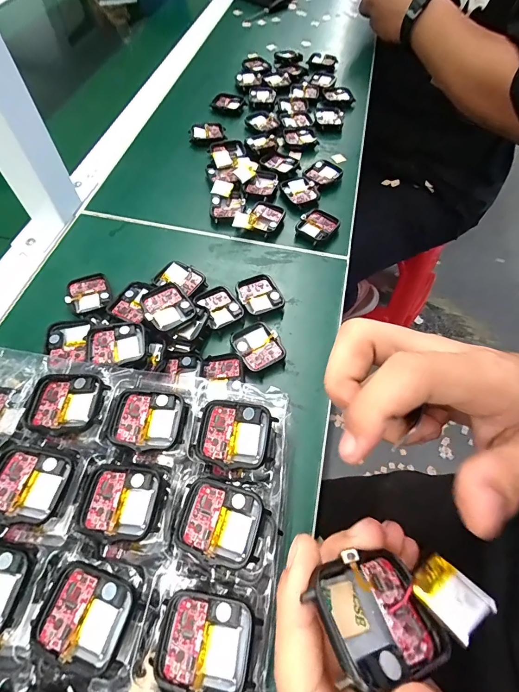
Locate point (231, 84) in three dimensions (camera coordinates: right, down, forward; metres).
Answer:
(-0.043, -0.399, 0.544)

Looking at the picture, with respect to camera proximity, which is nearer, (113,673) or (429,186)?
(113,673)

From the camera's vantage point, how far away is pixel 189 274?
341mm

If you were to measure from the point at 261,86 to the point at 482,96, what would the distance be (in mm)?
321

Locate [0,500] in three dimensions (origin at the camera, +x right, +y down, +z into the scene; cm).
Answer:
(-14.2, 8.5, 19.6)

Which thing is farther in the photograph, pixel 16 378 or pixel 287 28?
pixel 287 28

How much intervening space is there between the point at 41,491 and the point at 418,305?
4.279 feet

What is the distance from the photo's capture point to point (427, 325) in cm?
122.9

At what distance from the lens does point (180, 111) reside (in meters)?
0.527

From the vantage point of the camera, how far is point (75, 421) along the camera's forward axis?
0.217m

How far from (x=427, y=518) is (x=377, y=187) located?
61.1cm

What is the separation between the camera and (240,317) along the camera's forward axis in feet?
1.047

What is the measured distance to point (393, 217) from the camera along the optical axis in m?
0.748

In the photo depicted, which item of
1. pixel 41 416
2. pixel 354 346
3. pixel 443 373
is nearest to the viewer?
pixel 443 373

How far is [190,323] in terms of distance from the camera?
11.82 inches

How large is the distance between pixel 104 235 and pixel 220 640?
1.189 ft

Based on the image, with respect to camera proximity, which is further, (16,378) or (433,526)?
(433,526)

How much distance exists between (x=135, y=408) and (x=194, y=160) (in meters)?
0.355

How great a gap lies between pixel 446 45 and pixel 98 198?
55.0 cm

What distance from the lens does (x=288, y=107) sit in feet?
1.669

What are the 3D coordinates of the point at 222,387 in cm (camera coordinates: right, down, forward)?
(-2.9, 3.3, 28.2)

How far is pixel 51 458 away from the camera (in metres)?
0.210

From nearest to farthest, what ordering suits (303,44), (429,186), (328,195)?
1. (328,195)
2. (303,44)
3. (429,186)
